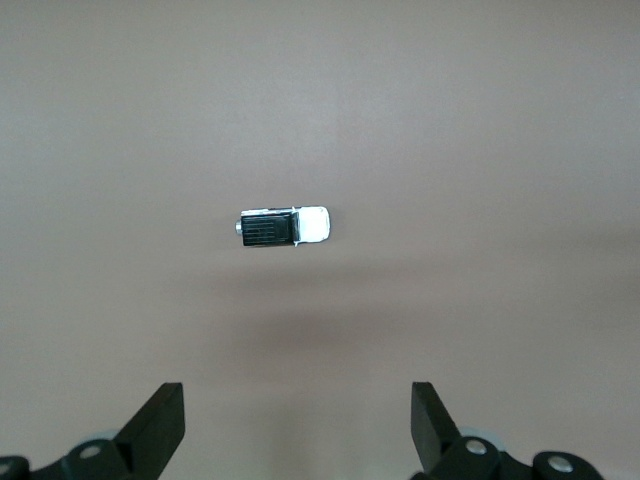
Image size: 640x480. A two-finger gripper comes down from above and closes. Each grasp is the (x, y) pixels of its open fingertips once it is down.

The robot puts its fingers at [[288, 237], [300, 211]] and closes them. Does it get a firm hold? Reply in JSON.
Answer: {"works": false, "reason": "too_narrow"}

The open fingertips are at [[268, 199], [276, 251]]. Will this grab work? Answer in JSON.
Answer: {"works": true}

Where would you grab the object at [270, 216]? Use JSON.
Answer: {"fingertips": [[282, 202], [286, 249]]}

